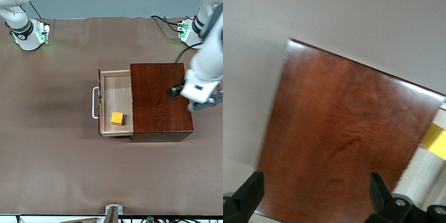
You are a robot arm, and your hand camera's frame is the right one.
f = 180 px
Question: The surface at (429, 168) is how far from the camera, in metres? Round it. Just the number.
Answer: 0.42

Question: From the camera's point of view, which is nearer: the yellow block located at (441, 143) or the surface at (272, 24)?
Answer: yellow block located at (441, 143)

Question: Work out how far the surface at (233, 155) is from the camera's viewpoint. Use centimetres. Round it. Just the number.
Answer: 57

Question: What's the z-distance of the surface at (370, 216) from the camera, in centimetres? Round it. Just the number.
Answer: 9

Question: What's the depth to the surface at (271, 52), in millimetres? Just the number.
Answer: 485

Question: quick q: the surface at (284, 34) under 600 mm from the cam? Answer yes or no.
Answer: yes

